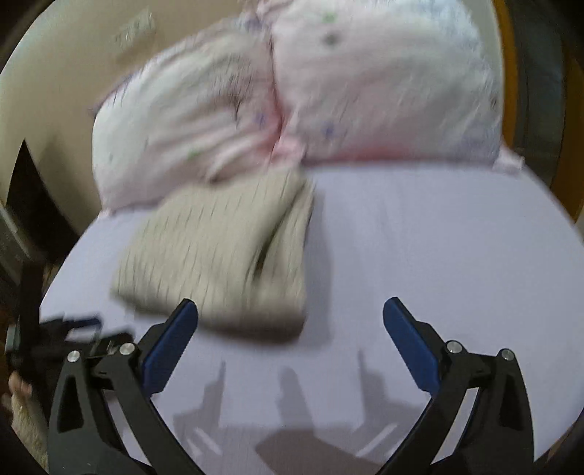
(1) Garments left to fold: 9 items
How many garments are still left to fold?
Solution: 9 items
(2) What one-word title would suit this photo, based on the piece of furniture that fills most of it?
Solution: Bed
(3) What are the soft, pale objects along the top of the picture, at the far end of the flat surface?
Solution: They are pillows with a faint print on them.
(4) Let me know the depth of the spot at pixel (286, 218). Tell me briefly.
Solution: Close to 170 millimeters.
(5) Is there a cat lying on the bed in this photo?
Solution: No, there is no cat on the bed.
